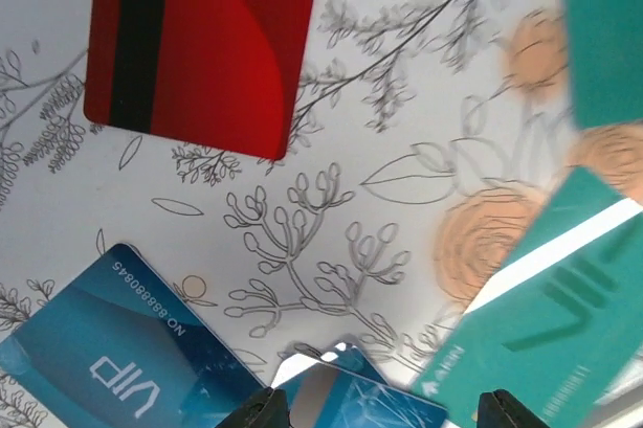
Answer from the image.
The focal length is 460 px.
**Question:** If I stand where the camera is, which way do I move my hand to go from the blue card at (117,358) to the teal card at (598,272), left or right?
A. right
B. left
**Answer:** A

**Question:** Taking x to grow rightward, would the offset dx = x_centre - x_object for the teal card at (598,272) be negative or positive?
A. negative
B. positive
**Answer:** A

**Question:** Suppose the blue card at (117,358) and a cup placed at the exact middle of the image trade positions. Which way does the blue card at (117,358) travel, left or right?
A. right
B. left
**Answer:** A

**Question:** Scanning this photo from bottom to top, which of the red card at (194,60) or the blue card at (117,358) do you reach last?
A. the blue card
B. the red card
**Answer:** B

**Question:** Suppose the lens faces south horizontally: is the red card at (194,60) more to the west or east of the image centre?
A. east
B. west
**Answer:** A

